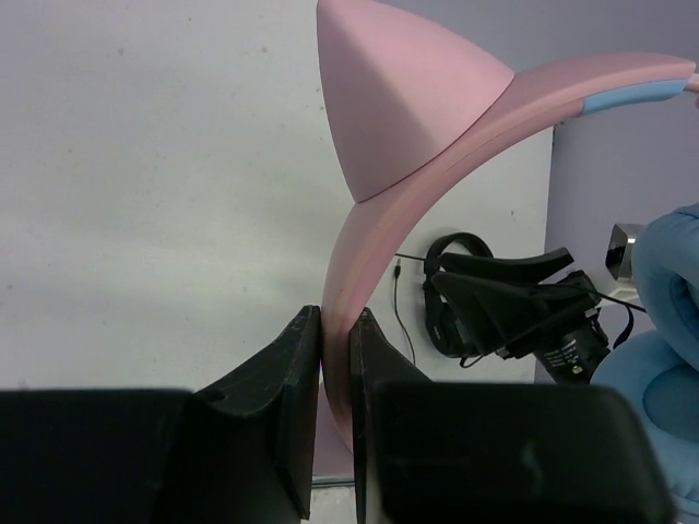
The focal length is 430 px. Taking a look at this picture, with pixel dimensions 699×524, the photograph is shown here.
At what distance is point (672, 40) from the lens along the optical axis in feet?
2.21

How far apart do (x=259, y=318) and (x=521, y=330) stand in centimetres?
32.7

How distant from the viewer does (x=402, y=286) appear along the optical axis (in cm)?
67.3

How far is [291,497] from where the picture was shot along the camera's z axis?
3.21 inches

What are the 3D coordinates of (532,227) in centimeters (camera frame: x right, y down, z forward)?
(35.9, -8.0, 84.8)

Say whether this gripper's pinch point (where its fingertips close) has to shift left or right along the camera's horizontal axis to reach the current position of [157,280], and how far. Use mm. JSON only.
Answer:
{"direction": "left", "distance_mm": 219}

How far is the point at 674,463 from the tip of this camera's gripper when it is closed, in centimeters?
13.3

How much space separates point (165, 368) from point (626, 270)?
1.564 ft

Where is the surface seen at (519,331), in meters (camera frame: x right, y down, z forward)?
(0.139, 0.053, 0.354)

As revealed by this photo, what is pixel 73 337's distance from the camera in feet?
1.46

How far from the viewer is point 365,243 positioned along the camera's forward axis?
113mm

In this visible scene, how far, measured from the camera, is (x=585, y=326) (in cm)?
36.0

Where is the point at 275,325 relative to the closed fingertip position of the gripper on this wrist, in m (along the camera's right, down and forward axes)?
(-0.095, 0.060, 0.412)

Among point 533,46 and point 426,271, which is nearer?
point 426,271

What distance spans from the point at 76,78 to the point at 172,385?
14.09 inches

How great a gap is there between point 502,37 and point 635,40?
20.8 cm

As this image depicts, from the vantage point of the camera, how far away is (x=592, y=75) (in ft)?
0.31

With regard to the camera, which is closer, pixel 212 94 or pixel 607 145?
pixel 212 94

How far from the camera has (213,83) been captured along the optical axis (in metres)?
0.54

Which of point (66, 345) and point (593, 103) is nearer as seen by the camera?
point (593, 103)

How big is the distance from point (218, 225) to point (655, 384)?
18.59 inches

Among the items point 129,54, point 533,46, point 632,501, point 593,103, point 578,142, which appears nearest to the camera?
point 632,501

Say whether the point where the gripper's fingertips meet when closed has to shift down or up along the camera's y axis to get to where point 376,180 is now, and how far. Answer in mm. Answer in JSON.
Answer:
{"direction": "up", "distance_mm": 40}

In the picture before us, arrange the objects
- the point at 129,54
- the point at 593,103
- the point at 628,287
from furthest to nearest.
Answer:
the point at 129,54 → the point at 628,287 → the point at 593,103

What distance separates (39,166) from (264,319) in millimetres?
297

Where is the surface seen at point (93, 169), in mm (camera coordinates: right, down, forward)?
(-285, -108, 464)

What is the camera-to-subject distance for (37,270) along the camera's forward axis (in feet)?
1.42
